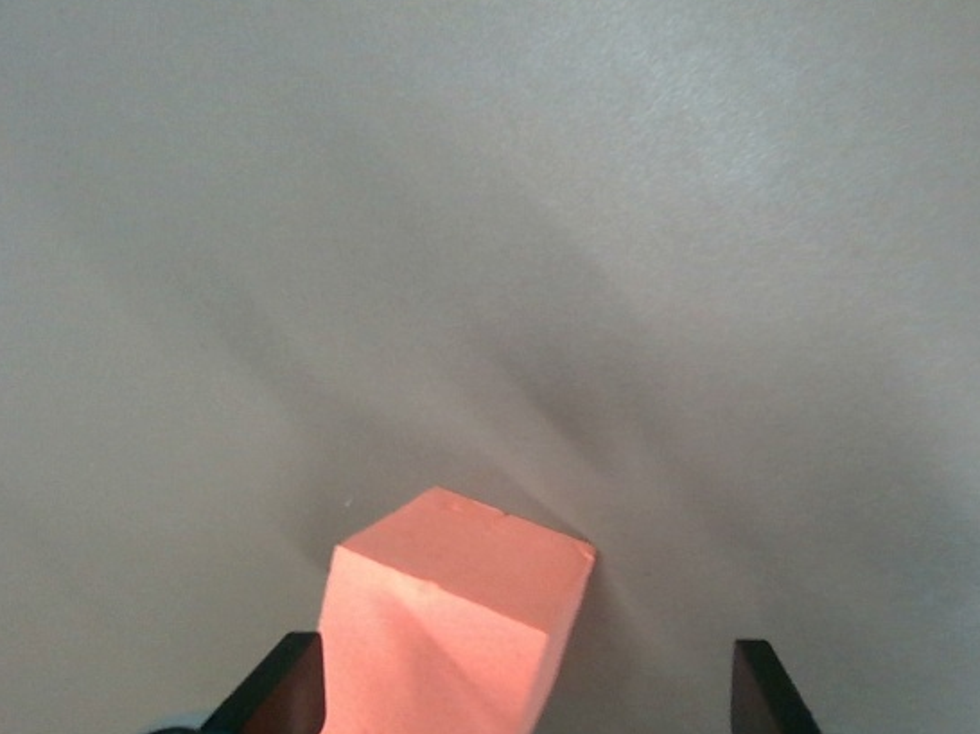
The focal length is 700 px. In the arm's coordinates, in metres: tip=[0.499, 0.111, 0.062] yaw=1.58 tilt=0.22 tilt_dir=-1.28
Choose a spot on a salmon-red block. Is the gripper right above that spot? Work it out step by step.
Salmon-red block: pixel (451, 663)
Spot straight below the gripper: (539, 655)
Error right in the image ≈ -0.024 m
Error up in the image ≈ -0.004 m
Image right, in the arm's axes = (cos(yaw), sin(yaw)) = (cos(1.58), sin(1.58)) = (-0.009, 1.000)
Image up, in the arm's axes = (-sin(yaw), cos(yaw)) = (-1.000, -0.009)
Move = error right × image right + error up × image up = -0.024 × (-0.009, 1.000) + (-0.004) × (-1.000, -0.009) = (0.004, -0.024) m
Target = tip + move = (0.499, 0.111) + (0.004, -0.024) = (0.503, 0.087) m
Distance to move = √(0.004² + (-0.024)²) = 0.024 m
Lined up (within 0.02 m)? 0.024 ≥ 0.02, so no
